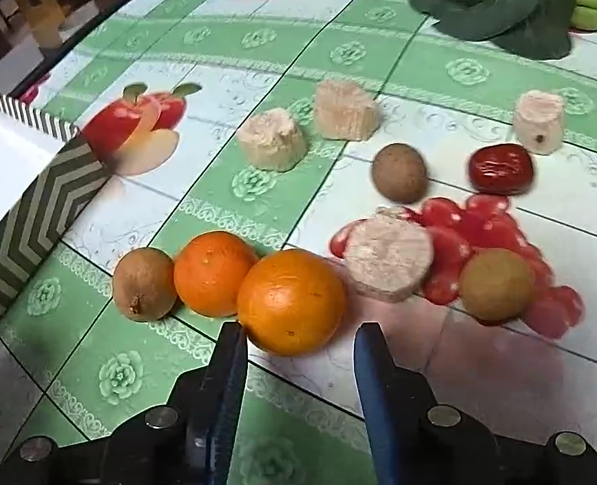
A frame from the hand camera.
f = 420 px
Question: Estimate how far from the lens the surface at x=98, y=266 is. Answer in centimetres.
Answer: 18.0

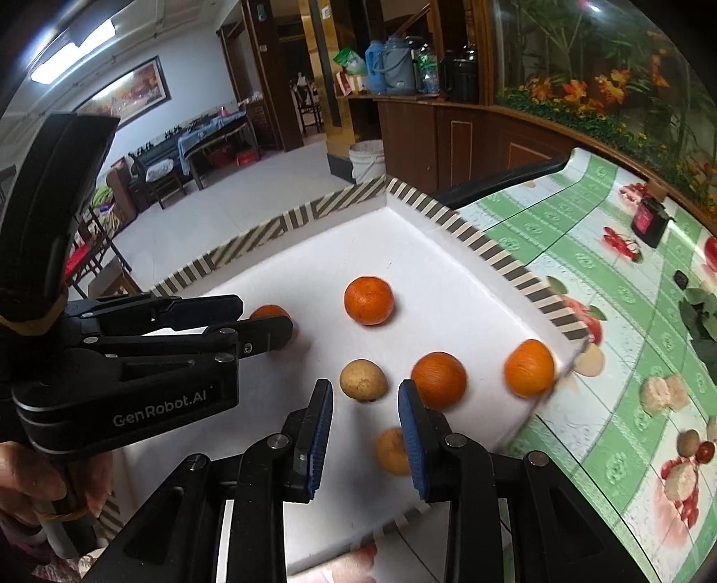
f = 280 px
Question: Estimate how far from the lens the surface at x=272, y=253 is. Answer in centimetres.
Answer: 23.1

